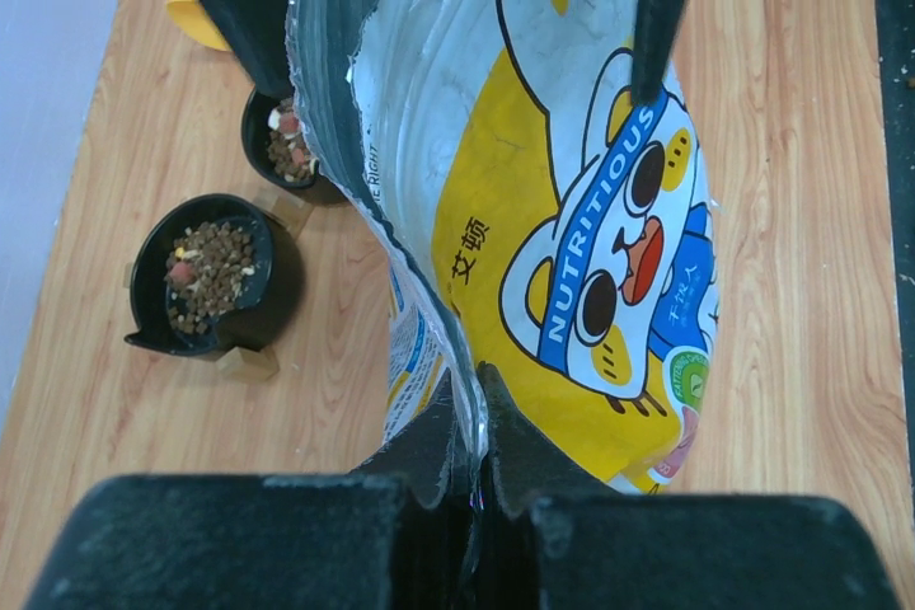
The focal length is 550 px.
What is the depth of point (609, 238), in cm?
18.1
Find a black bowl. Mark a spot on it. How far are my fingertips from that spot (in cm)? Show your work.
Where the fingertips would meet: pixel (473, 375), depth ≈ 14.9 cm
Black bowl: pixel (249, 327), depth ≈ 39.4 cm
Ahead = object depth - fingertip depth = 39.4 - 14.9 = 24.5 cm
Right of the fingertips ≈ -16.3 cm
Down from the fingertips ≈ -0.5 cm
Straight-line distance = √(ahead² + right² + down²) = √(24.5² + (-16.3)² + (-0.5)²) = 29.4 cm
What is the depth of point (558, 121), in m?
0.145
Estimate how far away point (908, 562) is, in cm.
30.1
